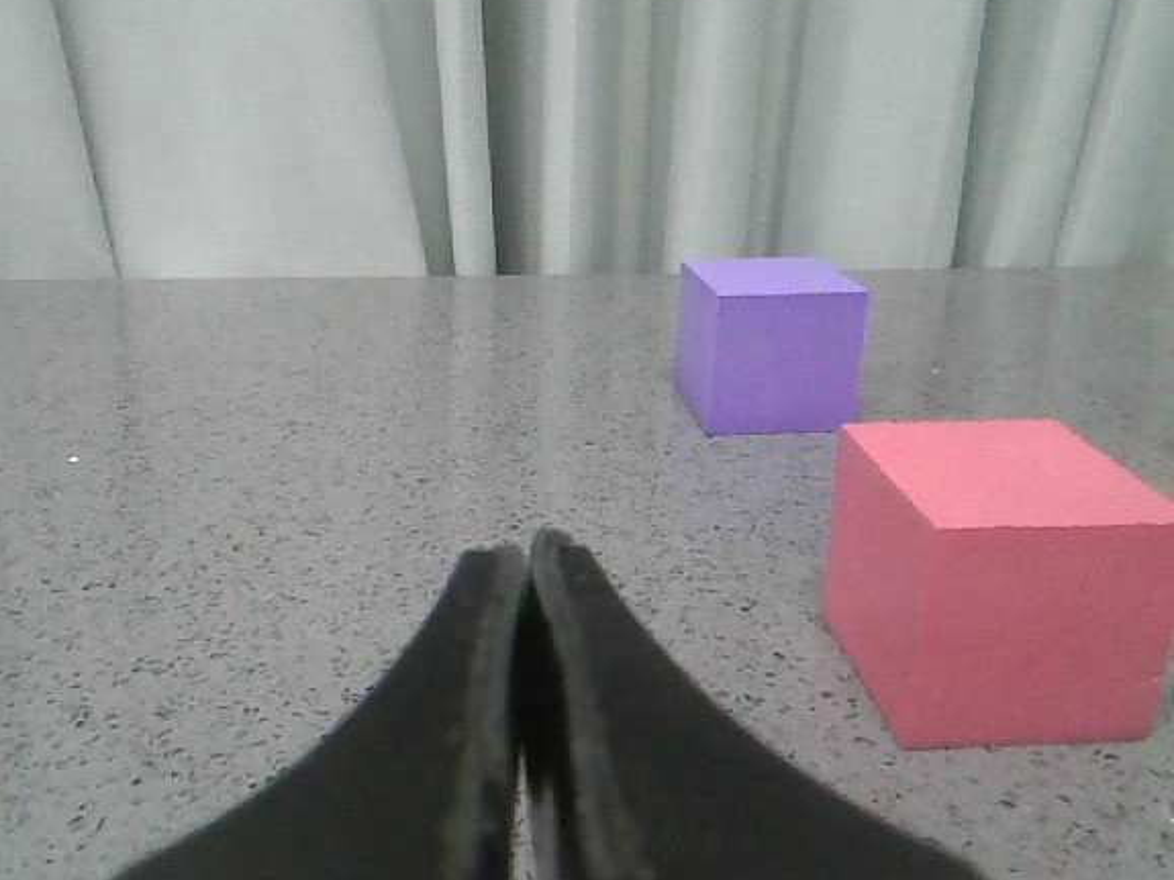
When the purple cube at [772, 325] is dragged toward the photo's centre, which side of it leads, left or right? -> Left.
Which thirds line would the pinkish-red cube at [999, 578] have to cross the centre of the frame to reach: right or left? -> Left.
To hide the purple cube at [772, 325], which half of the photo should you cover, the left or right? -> Right.
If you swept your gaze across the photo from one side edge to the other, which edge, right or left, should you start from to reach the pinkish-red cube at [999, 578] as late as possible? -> Left.
